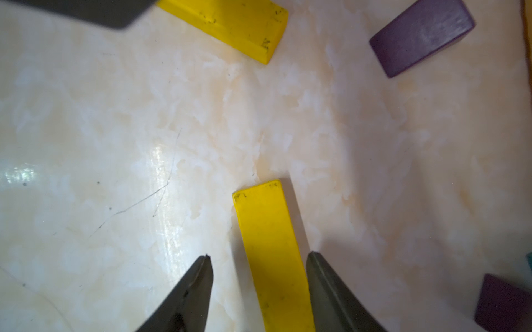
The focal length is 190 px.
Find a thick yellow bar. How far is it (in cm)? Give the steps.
Location: (268, 236)
Edges: (250, 266), (299, 254)
Size in pixels = √((299 − 250)² + (266 − 254)²) = 50 px
Real size ≈ 2.9 cm
Depth = focal length × real size ÷ size in pixels = 190 × 2.9 ÷ 50 = 11.0 cm
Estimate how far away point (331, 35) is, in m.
0.127
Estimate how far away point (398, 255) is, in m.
0.120
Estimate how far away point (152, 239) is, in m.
0.119
